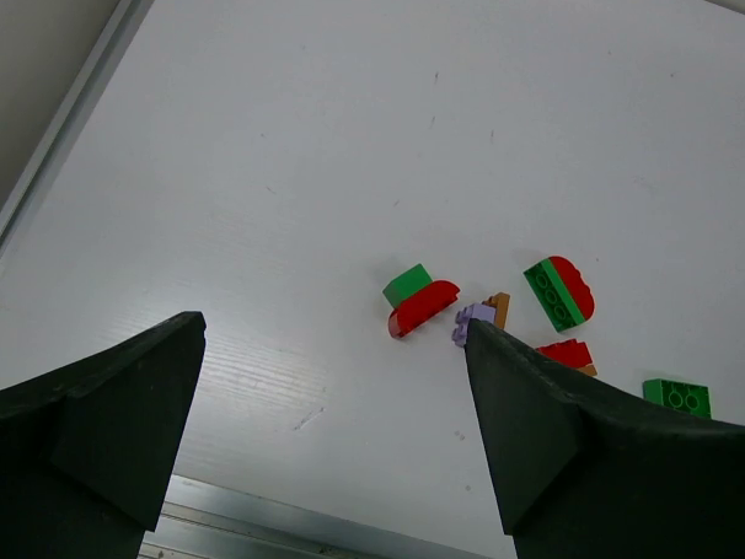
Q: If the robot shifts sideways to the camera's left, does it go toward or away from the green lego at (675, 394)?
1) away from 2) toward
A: 1) away from
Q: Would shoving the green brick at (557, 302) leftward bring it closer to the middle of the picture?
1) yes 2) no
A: 1) yes
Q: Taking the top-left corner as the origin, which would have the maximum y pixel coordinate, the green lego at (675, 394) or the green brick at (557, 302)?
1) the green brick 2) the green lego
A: 2) the green lego
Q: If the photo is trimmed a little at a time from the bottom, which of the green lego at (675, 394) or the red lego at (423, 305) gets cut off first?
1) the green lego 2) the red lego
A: 1) the green lego
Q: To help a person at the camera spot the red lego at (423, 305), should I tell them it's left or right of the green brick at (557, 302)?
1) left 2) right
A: 1) left
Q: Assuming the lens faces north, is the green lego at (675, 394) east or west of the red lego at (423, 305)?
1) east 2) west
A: 1) east
